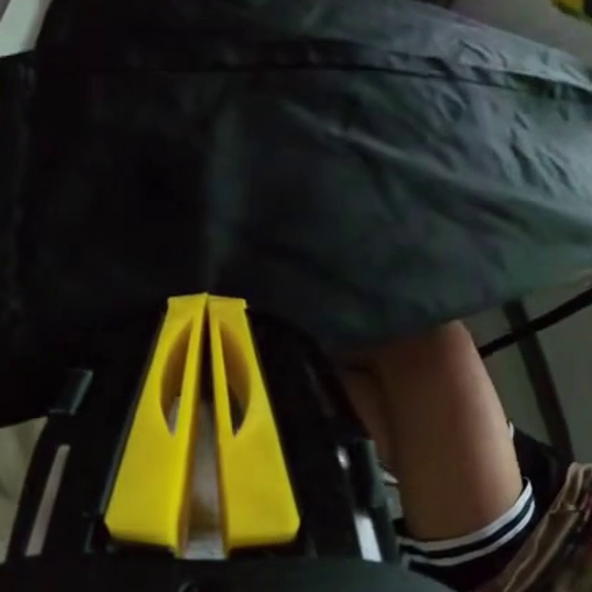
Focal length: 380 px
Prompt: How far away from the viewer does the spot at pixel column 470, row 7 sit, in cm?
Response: About 123 centimetres.

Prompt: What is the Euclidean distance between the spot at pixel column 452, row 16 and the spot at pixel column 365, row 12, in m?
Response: I get 0.20 metres.

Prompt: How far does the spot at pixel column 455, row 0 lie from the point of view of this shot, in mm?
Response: I'd say 1263 millimetres.

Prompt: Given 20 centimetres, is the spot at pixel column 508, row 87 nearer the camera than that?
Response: No.

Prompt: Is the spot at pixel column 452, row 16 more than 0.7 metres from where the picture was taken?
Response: No.

